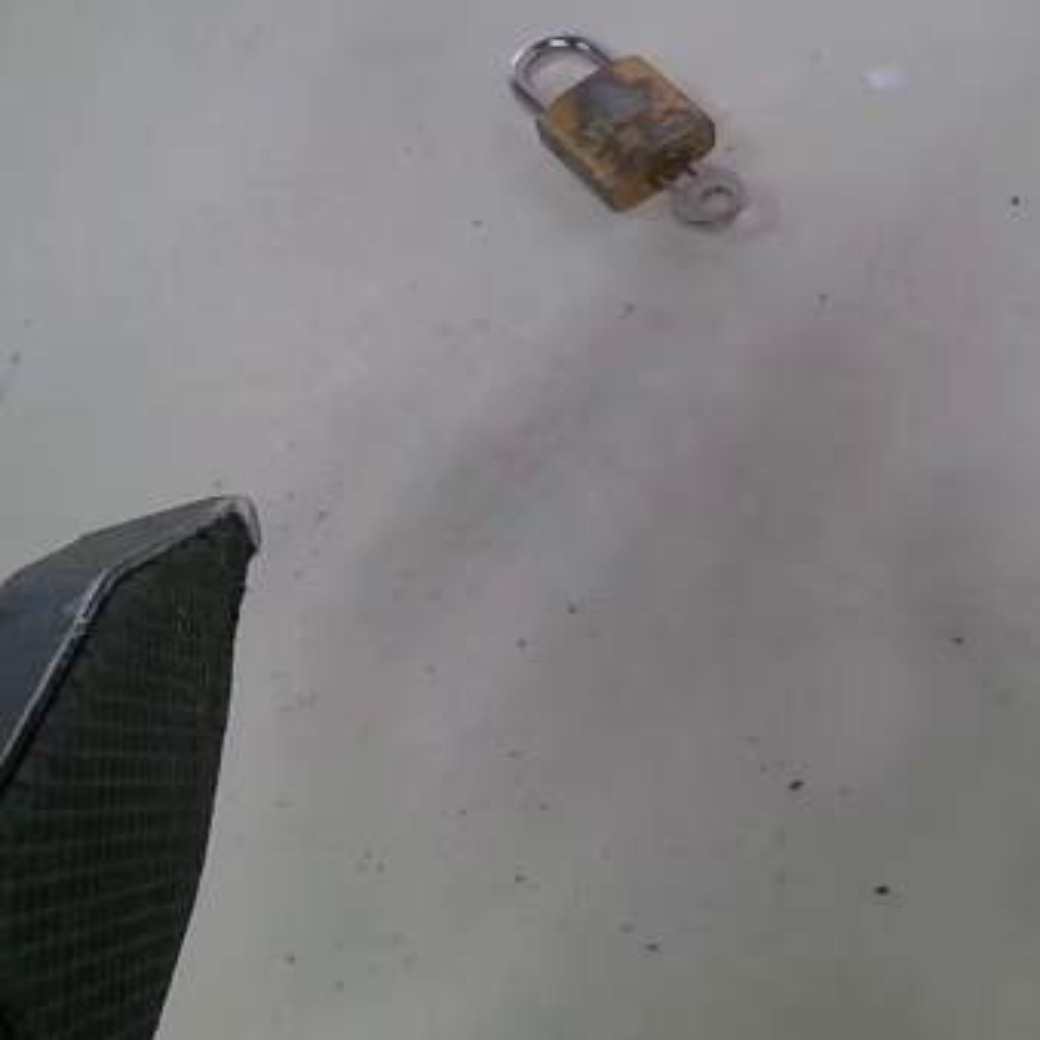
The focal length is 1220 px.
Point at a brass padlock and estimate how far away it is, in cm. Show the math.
Position in the image: (627, 130)
Endpoints: (582, 180), (675, 86)
Apparent size = √((675 - 582)² + (180 - 86)²) = 132 px
Physical size ≈ 2.2 cm
Depth = focal length × physical size / apparent size = 1220 × 2.2 / 132 = 20.3 cm
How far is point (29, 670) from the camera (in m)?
0.067
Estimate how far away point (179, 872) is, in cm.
8.0
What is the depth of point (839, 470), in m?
0.173
